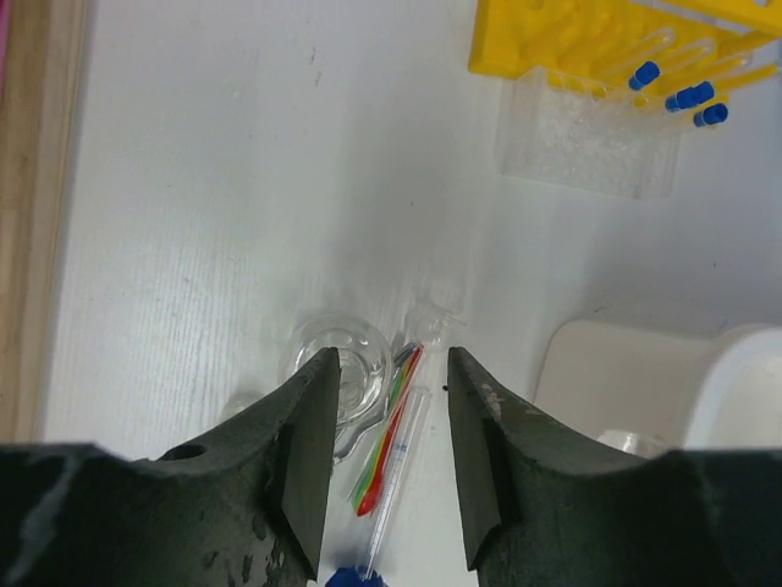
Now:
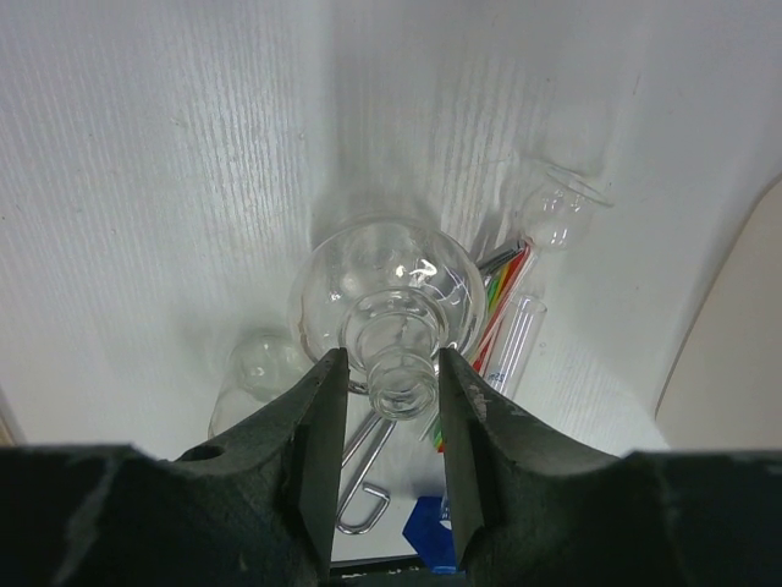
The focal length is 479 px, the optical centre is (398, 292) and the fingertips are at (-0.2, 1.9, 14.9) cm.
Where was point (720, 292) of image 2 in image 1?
[540, 394]
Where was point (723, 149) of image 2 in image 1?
[527, 306]
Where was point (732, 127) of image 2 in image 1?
[529, 295]
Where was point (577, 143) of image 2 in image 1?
[447, 295]
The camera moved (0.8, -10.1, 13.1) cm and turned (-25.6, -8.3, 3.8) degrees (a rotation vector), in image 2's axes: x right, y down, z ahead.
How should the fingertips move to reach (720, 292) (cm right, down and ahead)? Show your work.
In image 1: (540, 394)
Lens distortion: small
Corrected for the turn = (540, 394) rotated by (25.6, 8.3, -3.8) degrees = (622, 163)
Parallax in y = 163 − 292 = -129 px
Pixels from centre = 163 − 292 = -129 px
Depth = (focal length × move down − pixels from centre × move ahead) / parallax = (479 × (-10.1) − (-129) × 13.1) / (-129) = (-4837.9 − (-1689.9)) / (-129) = -3148 / (-129) = 24.4 cm
Right of the camera ≈ 16.7 cm
Down from the camera ≈ 0.0 cm
From the fingertips = (right, down, depth) − fingertips = (16.7, 0.0, 24.4) − (-0.2, 1.9, 14.9) = (16.9, -1.9, 9.5) cm
Is that point where the fingertips would close? no
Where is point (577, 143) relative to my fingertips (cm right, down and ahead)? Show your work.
In image 1: (447, 295)
Lens distortion: small
Corrected for the turn = (447, 295) rotated by (25.6, 8.3, -3.8) degrees = (522, 56)
Parallax in y = 56 − 143 = -87 px
Pixels from centre = 56 − 292 = -236 px
Depth = (focal length × move down − pixels from centre × move ahead) / parallax = (479 × (-10.1) − (-236) × 13.1) / (-87) = (-4837.9 − (-3091.6)) / (-87) = -1746.3 / (-87) = 20.1 cm
Right of the camera = (x − centre x) × depth / focal length = (577 − 398) × 20.1 / 479 = 7.5 cm
Down from the camera = (y − centre y) × depth / focal length = (143 − 292) × 20.1 / 479 = -6.3 cm
From the fingertips = (right, down, depth) − fingertips = (7.5, -6.3, 20.1) − (-0.2, 1.9, 14.9) = (7.7, -8.2, 5.2) cm
Is that point where the fingertips would close? no
